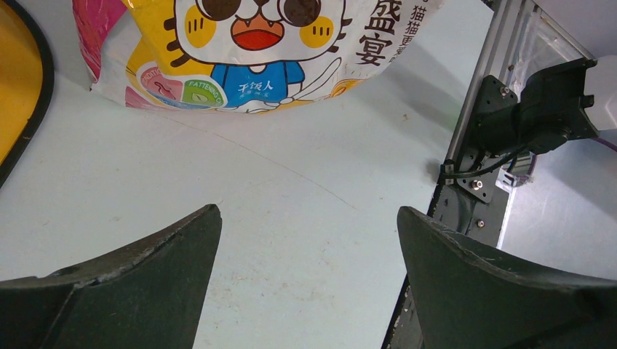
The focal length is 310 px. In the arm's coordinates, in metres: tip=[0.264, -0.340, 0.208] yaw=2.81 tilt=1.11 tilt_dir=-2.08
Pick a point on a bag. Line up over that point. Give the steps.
Bag: pixel (243, 56)
Where the gripper would land: (245, 226)
Error right in the picture ≈ -0.028 m
Error up in the picture ≈ 0.105 m
Picture right, in the arm's axes = (cos(yaw), sin(yaw)) = (cos(2.81), sin(2.81)) = (-0.946, 0.326)
Picture up, in the arm's axes = (-sin(yaw), cos(yaw)) = (-0.326, -0.946)
Move = error right * picture right + error up * picture up = -0.028 * (-0.946, 0.326) + 0.105 * (-0.326, -0.946) = (-0.008, -0.108) m
New position = tip + move = (0.264, -0.340) + (-0.008, -0.108) = (0.256, -0.448) m
Distance to move = sqrt((-0.008)^2 + (-0.108)^2) = 0.108 m
Lined up before moving (within 0.02 m)? 0.108 >= 0.02, so no
